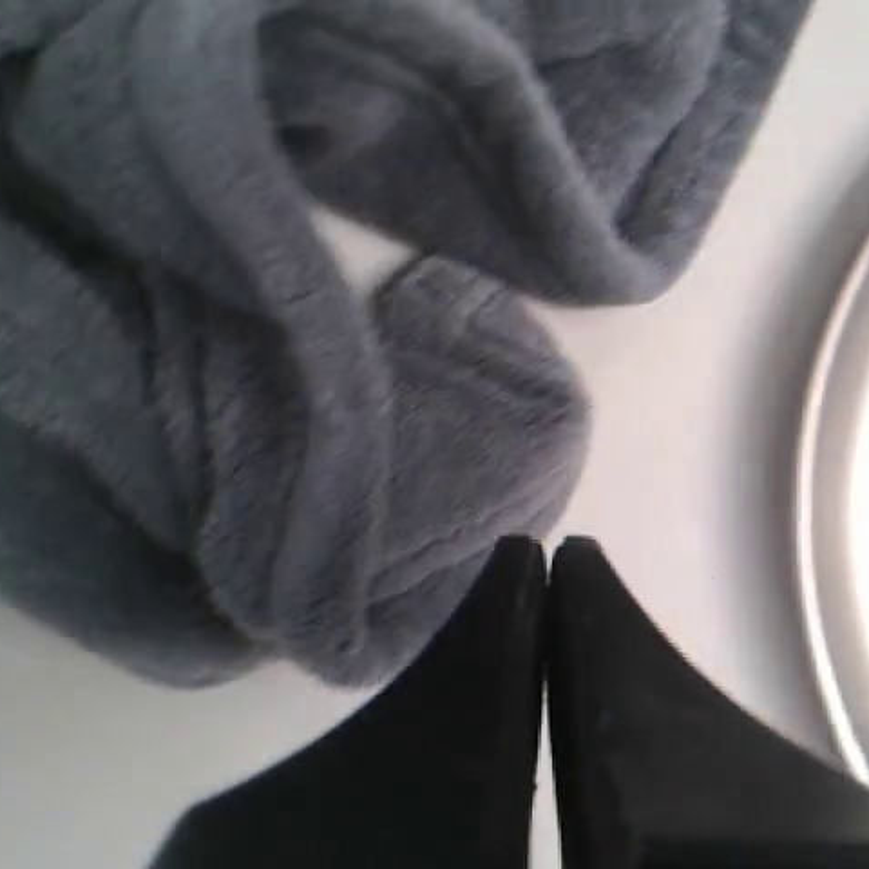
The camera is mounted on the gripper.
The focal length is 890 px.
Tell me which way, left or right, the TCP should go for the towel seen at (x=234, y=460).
Left
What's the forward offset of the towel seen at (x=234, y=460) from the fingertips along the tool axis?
6.8 centimeters
